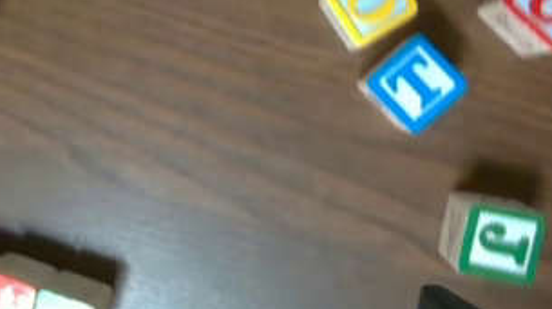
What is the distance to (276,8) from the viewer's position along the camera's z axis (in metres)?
0.283

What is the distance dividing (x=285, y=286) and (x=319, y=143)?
0.073 m

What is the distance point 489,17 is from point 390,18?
0.051 meters

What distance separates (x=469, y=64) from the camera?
0.938 feet

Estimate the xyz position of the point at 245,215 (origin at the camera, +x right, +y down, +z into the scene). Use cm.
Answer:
(-1.6, 3.0, 29.4)

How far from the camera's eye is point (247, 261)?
0.297 metres

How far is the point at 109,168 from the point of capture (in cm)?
29.2

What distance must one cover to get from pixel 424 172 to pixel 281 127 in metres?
0.069

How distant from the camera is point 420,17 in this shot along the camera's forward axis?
28.4 cm

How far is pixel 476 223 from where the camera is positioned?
264 millimetres

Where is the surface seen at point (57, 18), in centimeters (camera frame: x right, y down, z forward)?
(-11.1, -6.9, 28.3)

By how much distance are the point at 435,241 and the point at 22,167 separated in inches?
8.21

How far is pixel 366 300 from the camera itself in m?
0.299

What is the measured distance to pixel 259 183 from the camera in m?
0.293

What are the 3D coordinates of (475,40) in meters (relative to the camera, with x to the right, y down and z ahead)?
(0.088, -0.052, 0.285)

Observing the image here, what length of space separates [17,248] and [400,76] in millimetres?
210

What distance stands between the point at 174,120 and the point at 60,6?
83 mm

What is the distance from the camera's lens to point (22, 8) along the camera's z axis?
0.283 m
